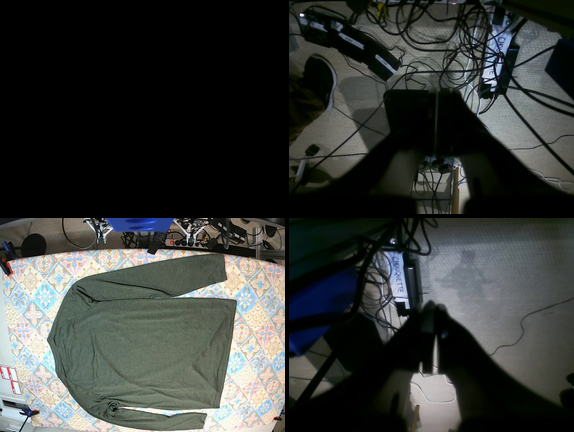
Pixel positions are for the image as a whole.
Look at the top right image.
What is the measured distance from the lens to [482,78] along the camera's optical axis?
2.342ft

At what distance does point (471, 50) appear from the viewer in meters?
0.658

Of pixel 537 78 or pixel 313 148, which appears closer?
pixel 537 78

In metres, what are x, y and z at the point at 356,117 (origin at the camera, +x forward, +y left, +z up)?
(0.988, 0.436, -0.064)

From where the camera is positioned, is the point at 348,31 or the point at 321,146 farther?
the point at 321,146

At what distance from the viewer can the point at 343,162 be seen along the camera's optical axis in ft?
4.211

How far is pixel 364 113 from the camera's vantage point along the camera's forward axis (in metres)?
0.959

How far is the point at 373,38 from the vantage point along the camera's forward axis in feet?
2.311

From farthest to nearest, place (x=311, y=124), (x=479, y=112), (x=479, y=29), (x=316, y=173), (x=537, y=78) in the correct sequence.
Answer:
(x=316, y=173) > (x=311, y=124) > (x=479, y=112) > (x=537, y=78) > (x=479, y=29)

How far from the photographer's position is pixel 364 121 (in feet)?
3.277

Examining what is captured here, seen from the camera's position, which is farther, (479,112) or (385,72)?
(479,112)

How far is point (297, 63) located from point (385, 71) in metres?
0.449

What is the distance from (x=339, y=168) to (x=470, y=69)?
4.231ft

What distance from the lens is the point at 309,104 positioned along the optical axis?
0.763m

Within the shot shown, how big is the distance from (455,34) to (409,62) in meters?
0.235

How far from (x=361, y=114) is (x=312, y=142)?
0.538 metres

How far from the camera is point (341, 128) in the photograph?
1.057 m

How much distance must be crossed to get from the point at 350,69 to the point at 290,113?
29.5cm

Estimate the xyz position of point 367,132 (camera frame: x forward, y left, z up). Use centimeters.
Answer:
(103.9, 39.5, -15.8)

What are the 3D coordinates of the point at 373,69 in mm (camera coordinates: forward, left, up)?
(738, 254, 166)

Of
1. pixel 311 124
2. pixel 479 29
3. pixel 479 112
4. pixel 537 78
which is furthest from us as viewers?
pixel 311 124

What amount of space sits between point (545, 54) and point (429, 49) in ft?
1.624

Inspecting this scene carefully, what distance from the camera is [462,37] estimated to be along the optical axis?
2.090ft
